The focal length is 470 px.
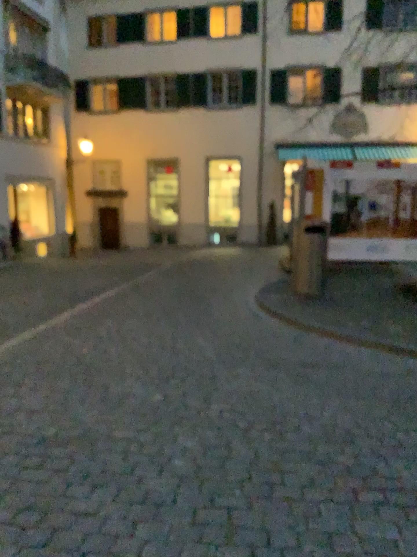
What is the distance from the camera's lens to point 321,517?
7.13 feet

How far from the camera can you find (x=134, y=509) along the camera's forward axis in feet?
7.33

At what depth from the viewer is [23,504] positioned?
2.27 m

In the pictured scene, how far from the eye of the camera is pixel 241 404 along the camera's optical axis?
344cm

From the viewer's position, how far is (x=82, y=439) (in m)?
2.90

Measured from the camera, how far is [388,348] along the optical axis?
4.69m

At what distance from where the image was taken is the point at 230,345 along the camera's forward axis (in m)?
4.81

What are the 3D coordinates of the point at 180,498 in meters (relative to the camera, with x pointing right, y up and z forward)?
(-0.13, -1.10, 2.31)

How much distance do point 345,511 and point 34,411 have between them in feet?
7.13

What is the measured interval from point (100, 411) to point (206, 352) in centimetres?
152

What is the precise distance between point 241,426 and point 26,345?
280 centimetres

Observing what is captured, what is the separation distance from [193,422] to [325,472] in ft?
3.14

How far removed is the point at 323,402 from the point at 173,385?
1.18 metres

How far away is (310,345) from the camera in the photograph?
4820 millimetres

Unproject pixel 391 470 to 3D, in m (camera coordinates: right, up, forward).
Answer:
(1.00, -1.07, 2.57)

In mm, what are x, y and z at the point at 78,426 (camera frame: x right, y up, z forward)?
(-844, -1003, 3076)

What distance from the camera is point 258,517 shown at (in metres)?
2.16
